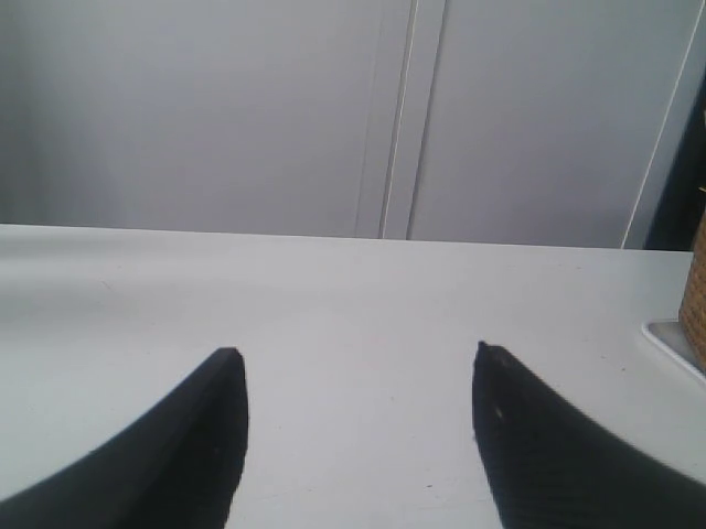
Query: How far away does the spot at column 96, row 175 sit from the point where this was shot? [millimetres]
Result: 1003mm
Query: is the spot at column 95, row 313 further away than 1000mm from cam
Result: No
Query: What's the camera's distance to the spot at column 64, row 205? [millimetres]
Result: 1016mm
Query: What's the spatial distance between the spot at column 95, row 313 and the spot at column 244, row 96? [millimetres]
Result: 586mm
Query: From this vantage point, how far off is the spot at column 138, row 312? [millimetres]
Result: 517mm
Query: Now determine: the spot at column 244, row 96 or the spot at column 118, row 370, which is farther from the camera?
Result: The spot at column 244, row 96
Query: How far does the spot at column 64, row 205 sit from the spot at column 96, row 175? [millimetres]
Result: 85mm
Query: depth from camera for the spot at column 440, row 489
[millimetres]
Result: 351mm
